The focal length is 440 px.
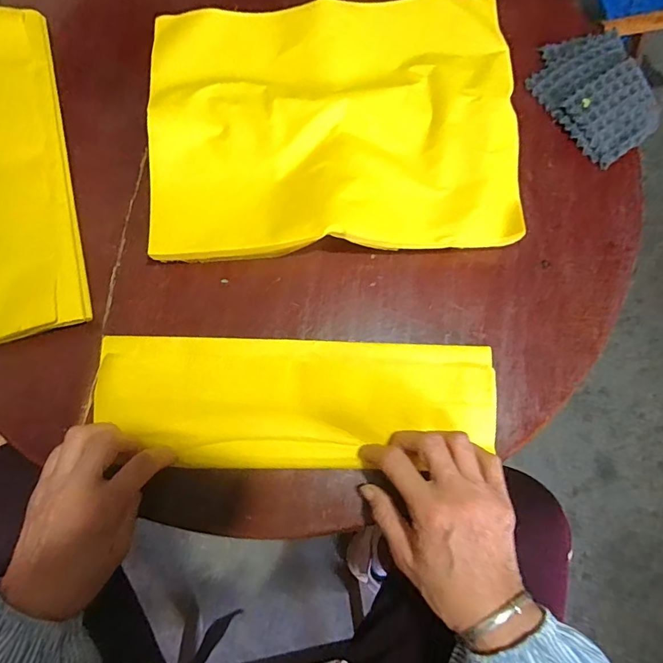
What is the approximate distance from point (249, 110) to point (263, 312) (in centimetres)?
19.7

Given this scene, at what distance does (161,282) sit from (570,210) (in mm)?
411

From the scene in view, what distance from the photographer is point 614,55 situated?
49.7 centimetres

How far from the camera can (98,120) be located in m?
0.463

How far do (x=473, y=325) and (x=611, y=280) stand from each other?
0.145 m

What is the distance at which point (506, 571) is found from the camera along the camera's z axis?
1.047ft

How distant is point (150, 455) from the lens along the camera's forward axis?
341mm

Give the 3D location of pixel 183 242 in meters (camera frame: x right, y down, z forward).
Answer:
(-0.138, -0.082, 0.402)

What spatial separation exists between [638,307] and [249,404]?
37.35 inches

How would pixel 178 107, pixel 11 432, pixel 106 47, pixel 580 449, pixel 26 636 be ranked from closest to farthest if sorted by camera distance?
pixel 26 636
pixel 11 432
pixel 178 107
pixel 106 47
pixel 580 449

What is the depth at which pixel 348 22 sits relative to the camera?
0.458m

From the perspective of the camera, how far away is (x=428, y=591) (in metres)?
0.321

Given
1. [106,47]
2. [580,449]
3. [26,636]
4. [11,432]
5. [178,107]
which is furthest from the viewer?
[580,449]

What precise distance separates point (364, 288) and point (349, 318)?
0.035 metres

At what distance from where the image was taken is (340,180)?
0.422m

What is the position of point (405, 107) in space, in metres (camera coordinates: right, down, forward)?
(0.069, -0.217, 0.443)

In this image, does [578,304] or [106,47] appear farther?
[106,47]

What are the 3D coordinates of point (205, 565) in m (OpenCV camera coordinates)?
(-0.243, 0.443, 0.815)

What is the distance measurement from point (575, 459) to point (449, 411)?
0.664 meters

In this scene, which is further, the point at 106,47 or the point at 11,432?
the point at 106,47

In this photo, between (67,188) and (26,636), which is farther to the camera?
(67,188)

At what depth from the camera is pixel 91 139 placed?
1.483ft

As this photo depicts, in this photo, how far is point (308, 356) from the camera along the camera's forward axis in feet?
1.307
